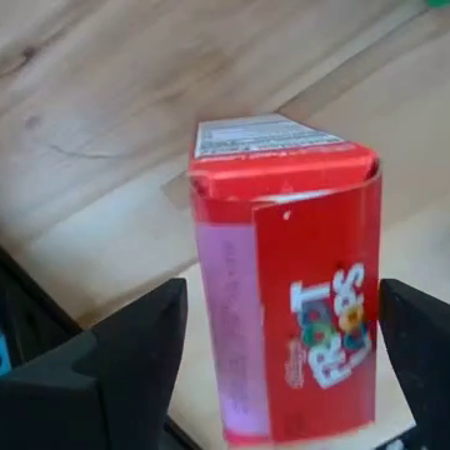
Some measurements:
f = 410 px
Q: What's the planar correction from the current tool axis to the red cereal box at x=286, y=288, in mm?
A: 3 mm to the left, 14 mm up
Q: Estimate the distance between the camera and the red cereal box. Answer in mm.
A: 87 mm
